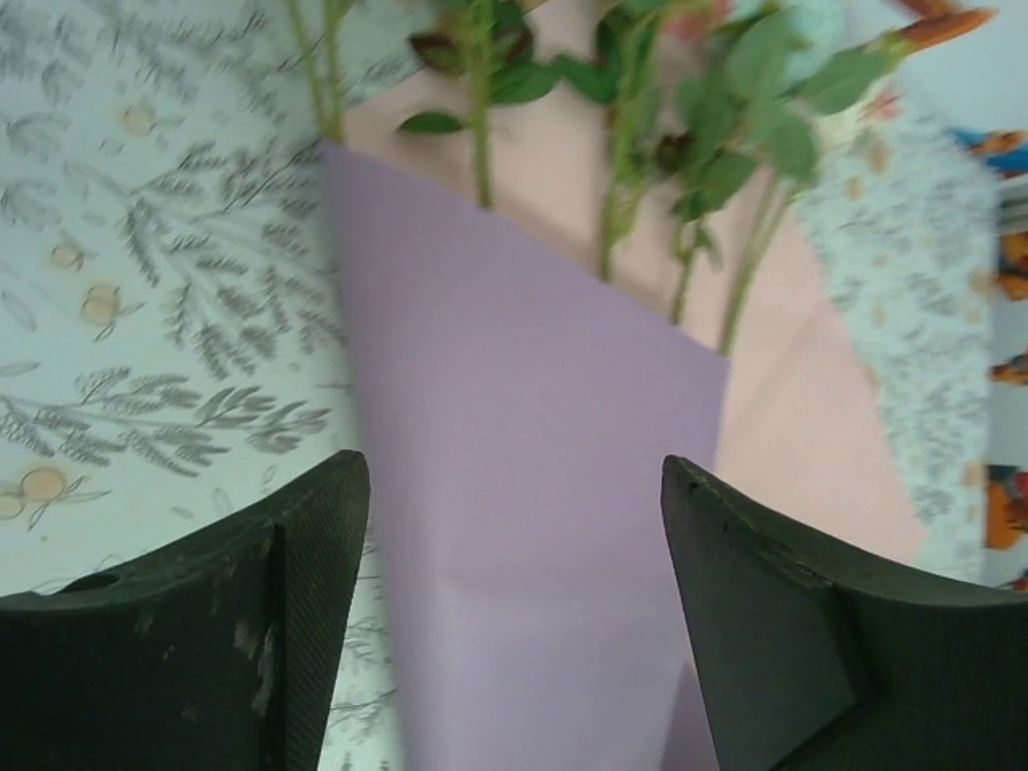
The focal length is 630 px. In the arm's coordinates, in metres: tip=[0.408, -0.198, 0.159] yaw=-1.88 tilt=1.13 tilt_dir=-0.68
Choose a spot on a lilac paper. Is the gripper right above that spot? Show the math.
Lilac paper: pixel (526, 400)
Where the gripper would land: (319, 467)
Error right in the picture: about 0.102 m
Error up in the picture: about 0.034 m
Picture right, in the arm's axes = (cos(yaw), sin(yaw)) = (cos(-1.88), sin(-1.88)) = (-0.304, -0.953)
Picture up, in the arm's axes = (-sin(yaw), cos(yaw)) = (0.953, -0.304)
Move = error right * picture right + error up * picture up = 0.102 * (-0.304, -0.953) + 0.034 * (0.953, -0.304) = (0.001, -0.108) m
Goal = tip + move = (0.408, -0.198) + (0.001, -0.108) = (0.409, -0.306) m
Distance to move = sqrt(0.001^2 + (-0.108)^2) = 0.108 m
Lined up (within 0.02 m)? 0.108 >= 0.02, so no
